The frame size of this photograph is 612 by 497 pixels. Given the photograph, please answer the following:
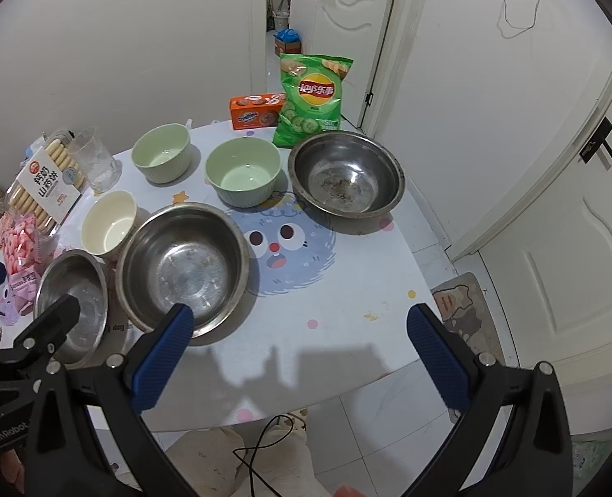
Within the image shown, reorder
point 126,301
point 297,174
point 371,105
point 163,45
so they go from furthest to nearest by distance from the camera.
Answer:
1. point 371,105
2. point 163,45
3. point 297,174
4. point 126,301

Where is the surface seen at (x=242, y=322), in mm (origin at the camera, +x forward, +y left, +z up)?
(299, 79, -94)

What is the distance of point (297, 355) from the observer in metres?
0.287

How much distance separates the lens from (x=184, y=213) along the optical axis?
312mm

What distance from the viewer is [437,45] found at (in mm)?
714

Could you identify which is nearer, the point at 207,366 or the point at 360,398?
the point at 207,366

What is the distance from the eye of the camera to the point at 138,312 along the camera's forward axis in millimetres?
250

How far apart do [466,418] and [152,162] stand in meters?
0.527

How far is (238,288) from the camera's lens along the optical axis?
0.881 ft

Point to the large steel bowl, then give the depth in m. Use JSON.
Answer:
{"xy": [182, 263], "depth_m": 0.325}

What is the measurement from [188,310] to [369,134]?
164.2 cm

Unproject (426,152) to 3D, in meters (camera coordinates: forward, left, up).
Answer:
(1.107, -0.613, 0.477)

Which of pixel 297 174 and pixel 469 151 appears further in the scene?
pixel 469 151

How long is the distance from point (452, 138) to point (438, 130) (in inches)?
3.58

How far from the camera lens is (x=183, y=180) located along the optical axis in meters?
0.389

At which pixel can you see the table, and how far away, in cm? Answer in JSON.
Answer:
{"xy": [342, 304], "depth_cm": 32.1}

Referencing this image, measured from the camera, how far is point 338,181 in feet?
1.344

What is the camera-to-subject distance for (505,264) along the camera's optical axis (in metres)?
0.995

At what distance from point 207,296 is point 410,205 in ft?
4.039

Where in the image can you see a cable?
[264, 442]
